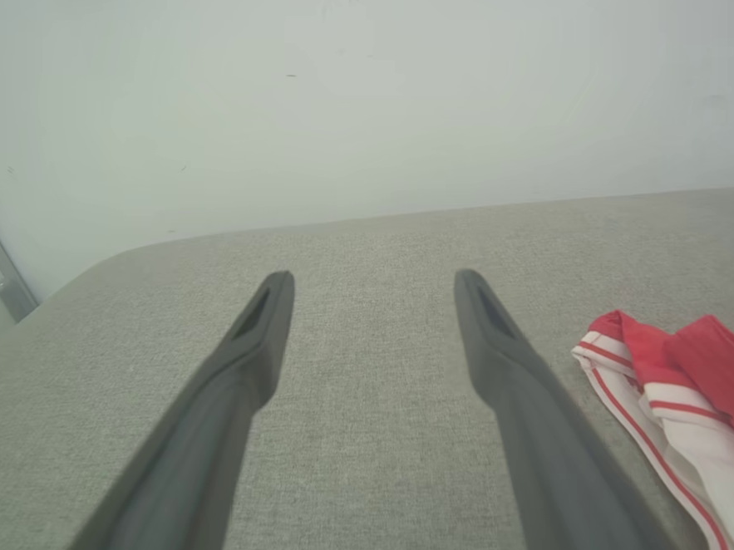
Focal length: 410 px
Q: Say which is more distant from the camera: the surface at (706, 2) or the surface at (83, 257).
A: The surface at (83, 257)
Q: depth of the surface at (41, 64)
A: About 614mm
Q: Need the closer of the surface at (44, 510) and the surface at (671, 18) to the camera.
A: The surface at (44, 510)
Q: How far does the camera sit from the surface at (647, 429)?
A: About 209mm
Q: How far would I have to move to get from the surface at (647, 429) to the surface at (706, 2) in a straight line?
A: About 662mm
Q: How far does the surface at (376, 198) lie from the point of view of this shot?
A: About 698mm
